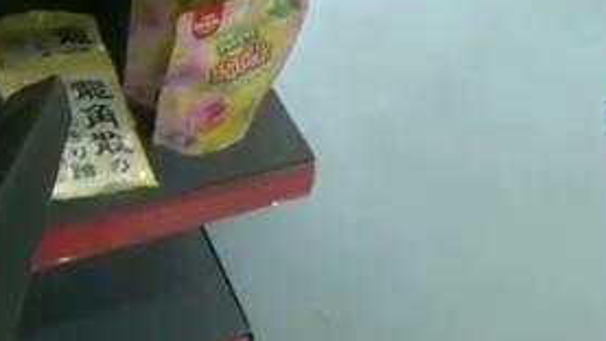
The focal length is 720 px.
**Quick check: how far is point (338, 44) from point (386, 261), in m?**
0.63

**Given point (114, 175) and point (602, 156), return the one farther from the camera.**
point (602, 156)

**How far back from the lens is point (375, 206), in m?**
1.61

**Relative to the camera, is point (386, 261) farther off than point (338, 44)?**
no

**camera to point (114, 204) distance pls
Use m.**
0.76

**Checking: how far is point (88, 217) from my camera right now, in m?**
0.74

